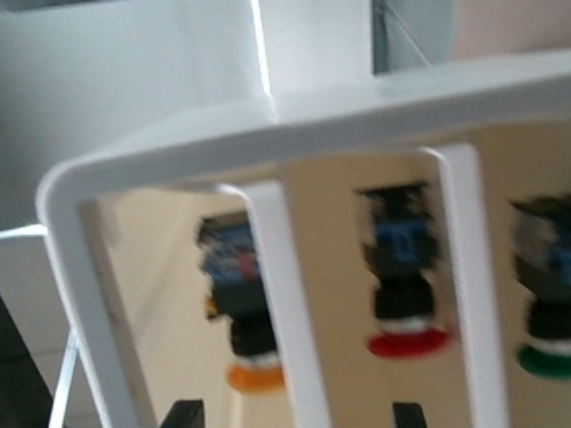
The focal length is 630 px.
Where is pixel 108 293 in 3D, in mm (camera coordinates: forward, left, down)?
(218, 60, 27)

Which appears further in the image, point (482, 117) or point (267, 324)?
point (267, 324)

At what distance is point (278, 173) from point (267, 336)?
3.59 inches

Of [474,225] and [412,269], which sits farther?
[412,269]

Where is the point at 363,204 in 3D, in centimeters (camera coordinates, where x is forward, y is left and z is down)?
(28.3, -3.5, -0.4)

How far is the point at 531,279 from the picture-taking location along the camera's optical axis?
10.67 inches

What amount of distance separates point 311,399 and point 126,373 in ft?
0.215

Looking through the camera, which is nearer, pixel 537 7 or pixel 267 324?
pixel 267 324

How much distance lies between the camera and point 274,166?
208 mm

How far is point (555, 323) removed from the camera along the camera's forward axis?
0.267 m

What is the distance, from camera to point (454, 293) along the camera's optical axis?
0.269 metres

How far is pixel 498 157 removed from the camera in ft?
0.861

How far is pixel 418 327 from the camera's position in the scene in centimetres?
27.9

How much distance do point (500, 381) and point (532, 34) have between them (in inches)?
13.48

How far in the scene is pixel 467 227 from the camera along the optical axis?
219mm

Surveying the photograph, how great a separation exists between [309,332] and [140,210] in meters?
0.082

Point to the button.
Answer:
(238, 301)

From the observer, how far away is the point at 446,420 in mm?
286
